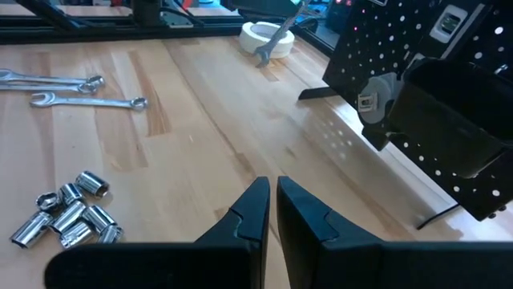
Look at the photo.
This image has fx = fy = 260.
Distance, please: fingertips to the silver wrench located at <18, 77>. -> 43.5 cm
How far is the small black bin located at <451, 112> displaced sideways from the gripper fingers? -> right: 13.4 cm
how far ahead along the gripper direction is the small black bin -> 9.0 cm
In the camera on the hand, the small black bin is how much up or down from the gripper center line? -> up: 0.9 cm
